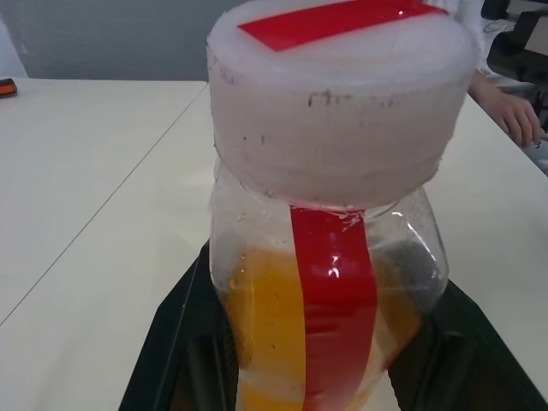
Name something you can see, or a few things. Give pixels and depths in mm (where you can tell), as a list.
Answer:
- drink (274, 335): 61 mm
- bottle (330, 258)

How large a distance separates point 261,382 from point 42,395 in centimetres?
15.6

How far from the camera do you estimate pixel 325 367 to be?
0.209ft

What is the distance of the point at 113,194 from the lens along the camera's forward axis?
0.302 m

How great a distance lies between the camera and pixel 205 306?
0.063 meters

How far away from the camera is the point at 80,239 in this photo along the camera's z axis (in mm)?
255

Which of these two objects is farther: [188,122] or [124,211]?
[188,122]

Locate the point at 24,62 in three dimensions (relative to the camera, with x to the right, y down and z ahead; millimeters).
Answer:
(-536, -304, 703)

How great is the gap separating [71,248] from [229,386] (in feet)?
0.758

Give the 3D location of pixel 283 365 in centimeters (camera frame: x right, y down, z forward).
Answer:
(0.2, 3.1, 6.4)

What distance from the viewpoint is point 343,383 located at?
0.067 metres

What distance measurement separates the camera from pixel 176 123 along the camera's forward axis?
0.432 metres

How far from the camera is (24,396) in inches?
6.35

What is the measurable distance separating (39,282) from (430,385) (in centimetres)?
24.5

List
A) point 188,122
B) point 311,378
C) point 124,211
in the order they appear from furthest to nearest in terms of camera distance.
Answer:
point 188,122
point 124,211
point 311,378

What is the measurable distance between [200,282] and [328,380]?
0.105ft

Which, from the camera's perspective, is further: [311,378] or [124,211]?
[124,211]

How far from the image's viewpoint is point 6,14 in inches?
25.43
